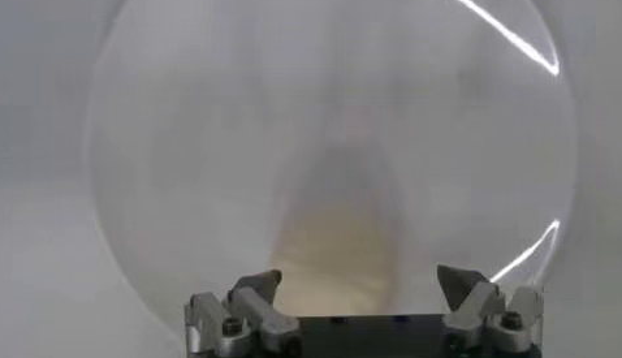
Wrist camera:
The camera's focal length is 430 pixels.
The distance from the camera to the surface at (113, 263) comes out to 28.1 centimetres.
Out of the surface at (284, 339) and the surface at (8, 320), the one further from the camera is the surface at (8, 320).
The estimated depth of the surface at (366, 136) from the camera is 29.8 centimetres.
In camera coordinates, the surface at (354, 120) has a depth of 29.8 centimetres.
